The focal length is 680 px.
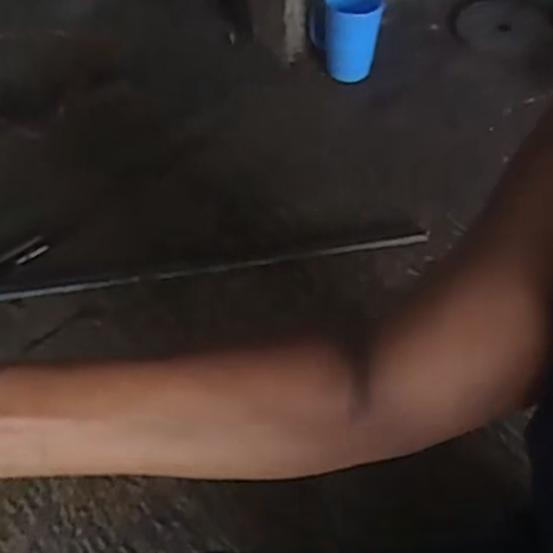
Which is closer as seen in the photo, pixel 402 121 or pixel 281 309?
pixel 281 309

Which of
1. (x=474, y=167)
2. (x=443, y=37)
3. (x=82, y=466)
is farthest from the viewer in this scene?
(x=443, y=37)

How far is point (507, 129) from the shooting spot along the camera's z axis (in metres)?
1.11

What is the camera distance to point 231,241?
1018 mm

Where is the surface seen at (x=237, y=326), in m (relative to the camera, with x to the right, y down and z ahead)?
(-0.054, 0.070, 0.969)

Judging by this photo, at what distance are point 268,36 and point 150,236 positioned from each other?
1.775ft

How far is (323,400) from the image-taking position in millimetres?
396

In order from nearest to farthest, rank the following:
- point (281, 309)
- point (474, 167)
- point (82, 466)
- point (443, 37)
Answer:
point (82, 466) → point (281, 309) → point (474, 167) → point (443, 37)

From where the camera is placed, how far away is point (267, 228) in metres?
1.03

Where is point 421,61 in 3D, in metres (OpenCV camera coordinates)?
(0.257, -0.382, 1.176)

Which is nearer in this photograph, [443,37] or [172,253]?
[172,253]

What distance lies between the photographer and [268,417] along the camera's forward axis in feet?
1.31

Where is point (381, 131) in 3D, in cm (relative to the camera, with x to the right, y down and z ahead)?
(18.5, -25.6, 118.1)

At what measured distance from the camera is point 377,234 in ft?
3.26

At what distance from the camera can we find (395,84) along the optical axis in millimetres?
1196

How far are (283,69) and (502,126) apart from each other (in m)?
0.42

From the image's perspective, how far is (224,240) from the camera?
102.1 centimetres

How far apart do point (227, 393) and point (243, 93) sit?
925 mm

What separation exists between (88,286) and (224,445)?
2.190ft

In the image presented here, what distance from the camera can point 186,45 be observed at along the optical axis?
133.8 cm

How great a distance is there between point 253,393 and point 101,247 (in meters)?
0.74

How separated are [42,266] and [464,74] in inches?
30.36
